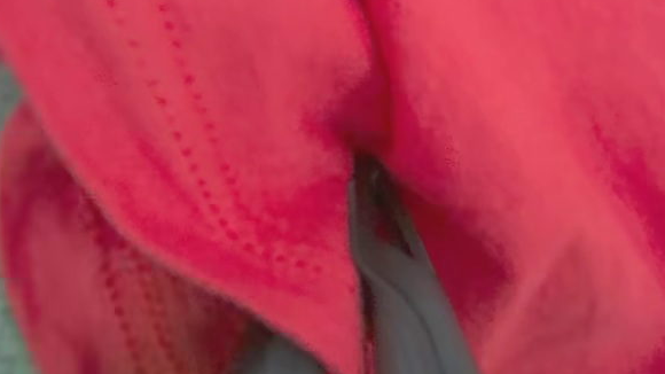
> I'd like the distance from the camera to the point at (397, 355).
6.7cm, roughly.
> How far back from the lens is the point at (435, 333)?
The camera is 6.7cm from the point at (435, 333).
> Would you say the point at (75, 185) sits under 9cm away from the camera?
Yep.
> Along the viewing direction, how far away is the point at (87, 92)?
Roughly 6.6cm.
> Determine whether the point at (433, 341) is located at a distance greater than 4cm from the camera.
Yep.
